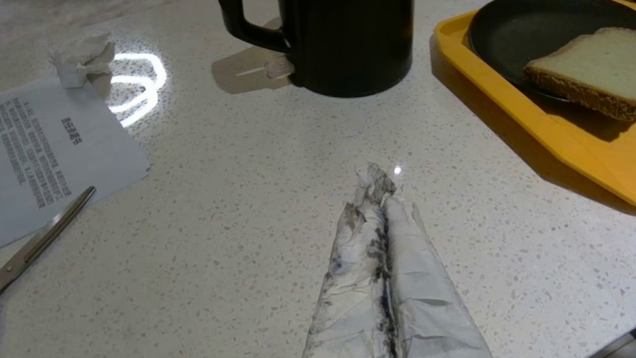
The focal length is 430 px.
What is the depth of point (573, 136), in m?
0.395
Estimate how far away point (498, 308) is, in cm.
29.9
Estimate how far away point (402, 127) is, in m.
0.417
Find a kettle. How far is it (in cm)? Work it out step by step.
Pixel: (352, 41)
Opposite edges: (252, 44), (412, 44)
Size in pixels = 412 − 252 = 160 px
Physical size ≈ 16.1 cm
Distance = focal length × physical size ÷ size in pixels = 430 × 16.1 ÷ 160 = 43.3 cm
